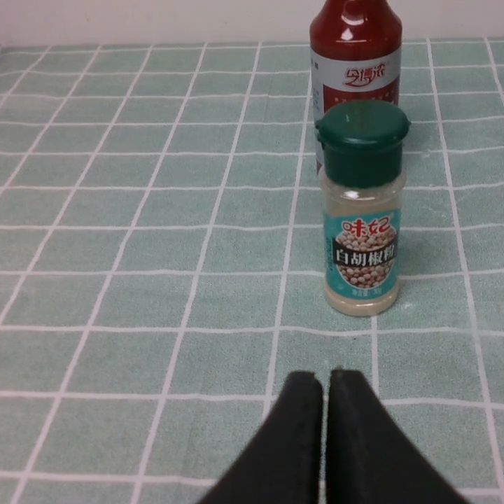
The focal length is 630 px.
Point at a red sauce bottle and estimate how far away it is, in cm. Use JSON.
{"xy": [355, 62], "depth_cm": 33.3}
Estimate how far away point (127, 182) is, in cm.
41.3
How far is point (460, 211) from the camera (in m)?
0.371
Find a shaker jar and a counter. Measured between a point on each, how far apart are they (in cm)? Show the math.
Shaker jar: at (360, 209), depth: about 27.0 cm
Counter: at (69, 293), depth: about 33.9 cm
Offset in the image plane: about 15.5 cm
Depth offset = 33.9 - 27.0 = 6.9 cm
Distance = sqrt(offset in the image plane^2 + depth offset^2) = sqrt(15.5^2 + 6.9^2) = 17.0 cm
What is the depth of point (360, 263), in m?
0.290
